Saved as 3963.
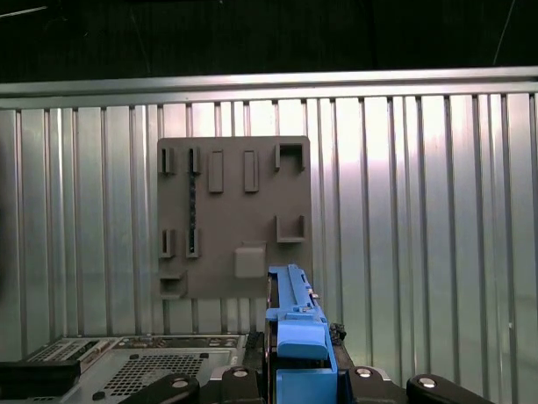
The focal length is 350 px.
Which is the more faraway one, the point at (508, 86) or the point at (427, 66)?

It would be the point at (427, 66).

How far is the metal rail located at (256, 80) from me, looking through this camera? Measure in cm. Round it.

The depth is 47 centimeters.

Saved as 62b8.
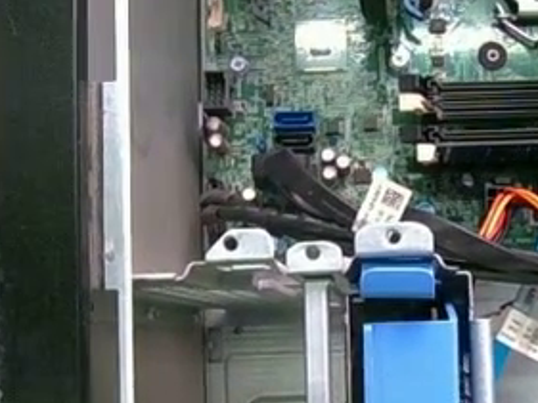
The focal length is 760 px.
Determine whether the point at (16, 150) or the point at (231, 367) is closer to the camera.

The point at (16, 150) is closer to the camera.

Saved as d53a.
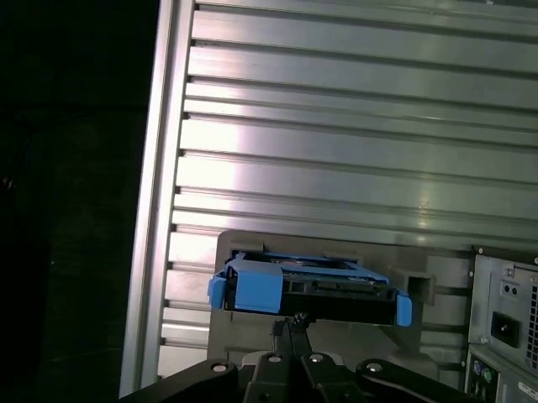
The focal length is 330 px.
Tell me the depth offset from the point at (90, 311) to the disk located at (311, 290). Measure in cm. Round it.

-95 centimeters, approximately.

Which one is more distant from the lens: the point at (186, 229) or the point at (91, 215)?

It would be the point at (91, 215).

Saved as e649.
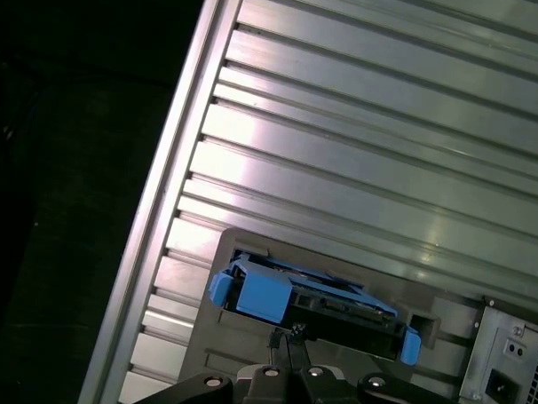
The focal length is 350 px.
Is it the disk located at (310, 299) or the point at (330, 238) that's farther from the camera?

the point at (330, 238)

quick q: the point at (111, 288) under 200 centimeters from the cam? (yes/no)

yes

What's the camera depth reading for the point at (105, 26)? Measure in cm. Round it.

118 centimeters.

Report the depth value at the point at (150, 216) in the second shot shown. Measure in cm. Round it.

It's roughly 24 centimeters from the lens.

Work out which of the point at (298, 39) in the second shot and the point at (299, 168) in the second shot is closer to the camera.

Pretty sure it's the point at (299, 168) in the second shot.

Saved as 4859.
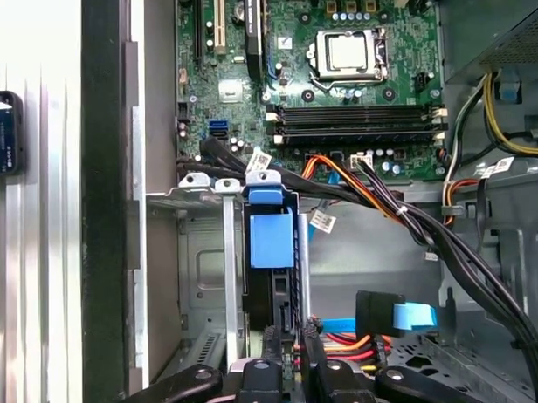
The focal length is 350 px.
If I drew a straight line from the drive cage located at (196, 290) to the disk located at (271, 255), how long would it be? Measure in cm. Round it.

Straight line: 17 centimeters.

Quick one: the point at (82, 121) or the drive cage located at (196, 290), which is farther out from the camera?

The drive cage located at (196, 290), by depth.

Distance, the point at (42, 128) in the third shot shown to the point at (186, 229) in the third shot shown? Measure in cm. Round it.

About 110 centimeters apart.

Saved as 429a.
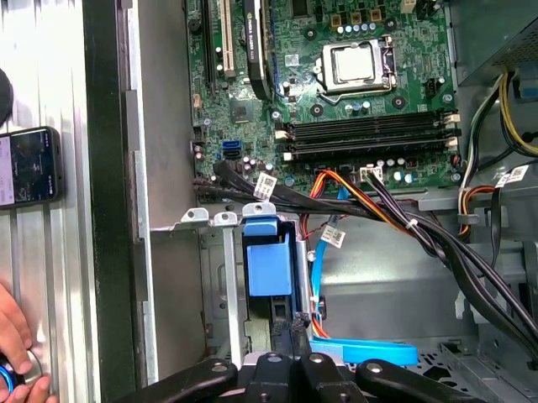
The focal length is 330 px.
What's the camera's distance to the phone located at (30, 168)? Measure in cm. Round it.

Close to 35 centimeters.

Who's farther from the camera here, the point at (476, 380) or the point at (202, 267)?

The point at (202, 267) is the farther one.

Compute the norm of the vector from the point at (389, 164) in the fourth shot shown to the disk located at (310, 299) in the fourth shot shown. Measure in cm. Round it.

The distance is about 21 centimeters.

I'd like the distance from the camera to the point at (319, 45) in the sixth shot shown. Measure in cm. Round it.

Roughly 32 centimeters.

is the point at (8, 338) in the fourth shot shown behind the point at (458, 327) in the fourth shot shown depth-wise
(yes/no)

yes

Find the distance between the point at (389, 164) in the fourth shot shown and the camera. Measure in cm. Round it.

Close to 35 centimeters.

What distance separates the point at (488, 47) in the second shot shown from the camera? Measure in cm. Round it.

31 centimeters, roughly.

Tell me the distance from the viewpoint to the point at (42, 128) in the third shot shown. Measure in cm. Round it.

The depth is 114 centimeters.

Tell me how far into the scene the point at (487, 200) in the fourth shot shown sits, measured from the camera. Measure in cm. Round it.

Maybe 35 centimeters.

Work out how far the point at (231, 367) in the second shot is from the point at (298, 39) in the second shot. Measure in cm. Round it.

roughly 14 centimeters

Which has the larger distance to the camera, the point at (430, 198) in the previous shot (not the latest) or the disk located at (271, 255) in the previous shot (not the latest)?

That's the point at (430, 198) in the previous shot (not the latest).

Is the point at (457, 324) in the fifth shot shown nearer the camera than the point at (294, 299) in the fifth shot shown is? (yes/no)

no

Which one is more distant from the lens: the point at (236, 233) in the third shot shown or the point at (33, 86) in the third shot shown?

The more distant is the point at (33, 86) in the third shot shown.

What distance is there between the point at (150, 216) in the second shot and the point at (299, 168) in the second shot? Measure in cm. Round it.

It's about 5 centimeters.

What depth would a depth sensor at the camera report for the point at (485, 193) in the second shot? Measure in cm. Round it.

I'd say 30 centimeters.

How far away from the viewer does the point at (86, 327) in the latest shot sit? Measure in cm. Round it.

About 35 centimeters from the camera.

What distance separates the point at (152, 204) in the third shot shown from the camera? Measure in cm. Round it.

I'd estimate 35 centimeters.

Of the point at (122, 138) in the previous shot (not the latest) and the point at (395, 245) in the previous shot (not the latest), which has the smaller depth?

Should be the point at (122, 138) in the previous shot (not the latest).

